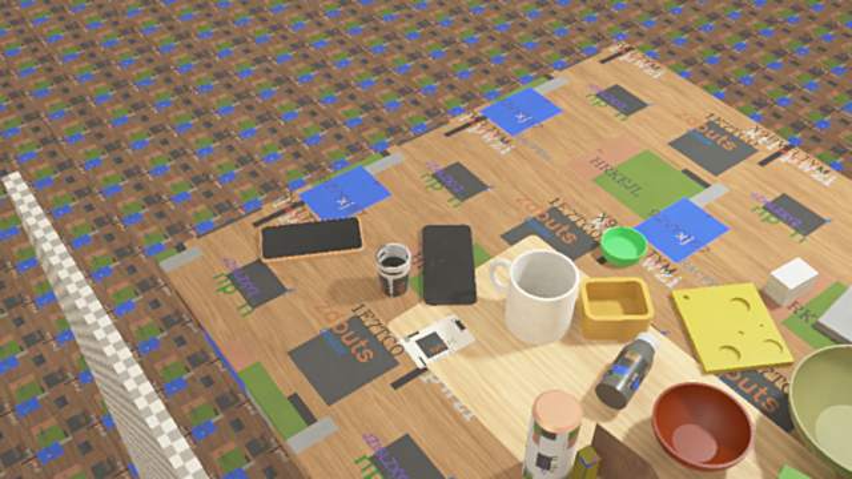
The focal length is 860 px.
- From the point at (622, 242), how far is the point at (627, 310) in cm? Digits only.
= 13.3
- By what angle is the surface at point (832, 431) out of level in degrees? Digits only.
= 0
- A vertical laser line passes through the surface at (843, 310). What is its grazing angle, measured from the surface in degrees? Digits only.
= 90
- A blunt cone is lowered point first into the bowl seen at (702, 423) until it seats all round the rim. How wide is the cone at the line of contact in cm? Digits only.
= 10.7
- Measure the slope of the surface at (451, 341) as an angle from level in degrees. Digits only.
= 0
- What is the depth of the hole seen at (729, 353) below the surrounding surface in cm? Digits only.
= 0.6
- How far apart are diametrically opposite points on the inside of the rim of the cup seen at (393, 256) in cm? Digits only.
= 4.2
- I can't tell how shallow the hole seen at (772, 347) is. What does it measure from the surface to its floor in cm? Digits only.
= 0.4
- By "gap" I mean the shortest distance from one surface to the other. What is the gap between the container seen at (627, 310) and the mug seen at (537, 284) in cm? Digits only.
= 1.1
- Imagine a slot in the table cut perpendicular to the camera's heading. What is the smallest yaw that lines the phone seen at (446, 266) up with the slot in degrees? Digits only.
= 89
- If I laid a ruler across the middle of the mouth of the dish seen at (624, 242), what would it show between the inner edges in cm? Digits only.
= 6.2
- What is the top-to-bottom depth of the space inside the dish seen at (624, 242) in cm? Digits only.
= 1.7
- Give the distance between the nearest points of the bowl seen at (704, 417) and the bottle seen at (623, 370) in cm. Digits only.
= 3.2
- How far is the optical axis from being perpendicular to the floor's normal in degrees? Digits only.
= 45
